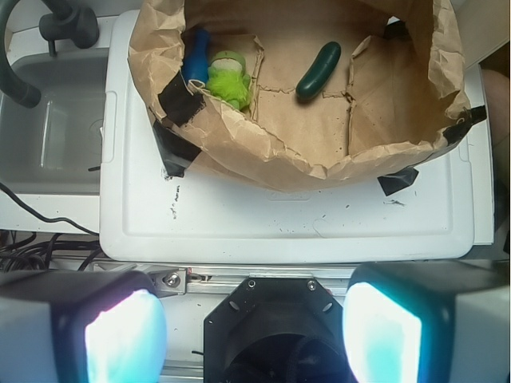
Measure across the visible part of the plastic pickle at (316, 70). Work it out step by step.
True span ≈ 2.4 cm
Edge pixels: (309, 66), (328, 79)
Apparent span = √((328 − 309)² + (79 − 66)²) = 23 px
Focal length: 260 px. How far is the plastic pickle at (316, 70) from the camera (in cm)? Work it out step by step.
Distance from the camera = focal length × true span ÷ apparent span = 260 × 2.4 ÷ 23 = 27.1 cm
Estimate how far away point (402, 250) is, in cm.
26.8
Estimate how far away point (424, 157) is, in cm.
16.1
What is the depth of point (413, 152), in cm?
15.3
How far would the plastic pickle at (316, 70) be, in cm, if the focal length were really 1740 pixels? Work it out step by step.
Distance from the camera = focal length × true span ÷ apparent span = 1740 × 2.4 ÷ 23 = 181.6 cm
